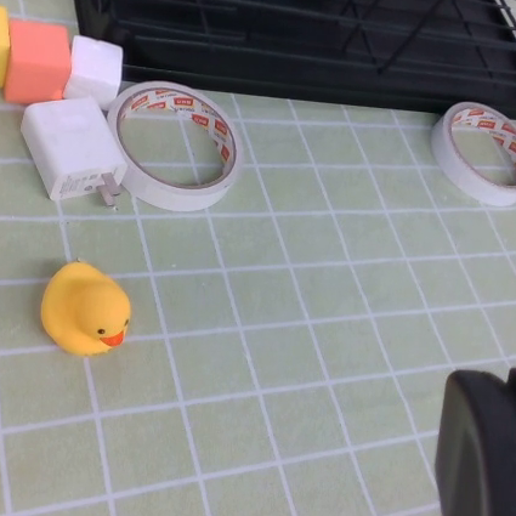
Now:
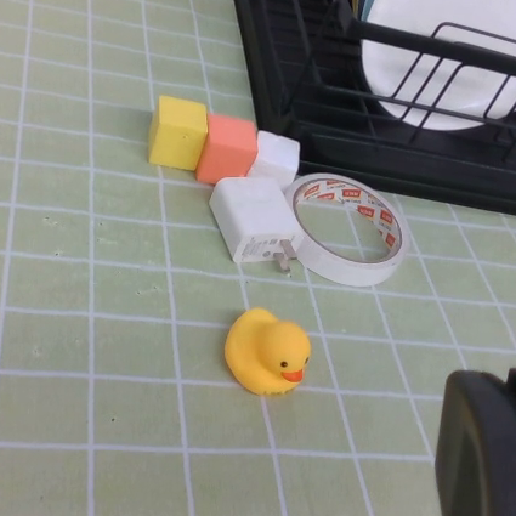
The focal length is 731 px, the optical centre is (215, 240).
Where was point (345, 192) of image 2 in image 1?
[177, 100]
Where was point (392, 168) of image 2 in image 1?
[228, 68]
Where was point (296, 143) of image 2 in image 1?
[119, 49]
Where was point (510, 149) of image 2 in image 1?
[352, 36]
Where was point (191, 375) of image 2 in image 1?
[4, 344]
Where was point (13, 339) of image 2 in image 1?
out of view
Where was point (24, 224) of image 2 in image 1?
out of view
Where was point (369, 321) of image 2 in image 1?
[201, 250]
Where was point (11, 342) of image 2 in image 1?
out of view
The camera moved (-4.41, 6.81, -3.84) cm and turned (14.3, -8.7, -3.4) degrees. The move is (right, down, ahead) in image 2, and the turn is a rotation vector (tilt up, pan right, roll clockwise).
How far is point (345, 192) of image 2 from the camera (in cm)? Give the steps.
Match in image 1: (177, 100)
Lens distortion: small
Without the rotation = (177, 100) rotated by (-14.3, 8.7, 3.4) degrees = (291, 286)
Disparity in y = 286 - 192 = 94 px
Pixels from centre = 286 - 240 = 46 px
Depth = (focal length × move down - pixels from centre × move ahead) / disparity = (731 × 6.81 - 46 × (-3.84)) / 94 = (4978.11 - (-176.64)) / 94 = 5154.75 / 94 = 54.8 cm
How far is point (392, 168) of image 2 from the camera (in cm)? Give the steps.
Match in image 1: (228, 68)
Lens distortion: small
Without the rotation = (228, 68) rotated by (-14.3, 8.7, 3.4) degrees = (344, 257)
Disparity in y = 257 - 168 = 89 px
Pixels from centre = 257 - 240 = 17 px
Depth = (focal length × move down - pixels from centre × move ahead) / disparity = (731 × 6.81 - 17 × (-3.84)) / 89 = (4978.11 - (-65.28)) / 89 = 5043.39 / 89 = 56.7 cm
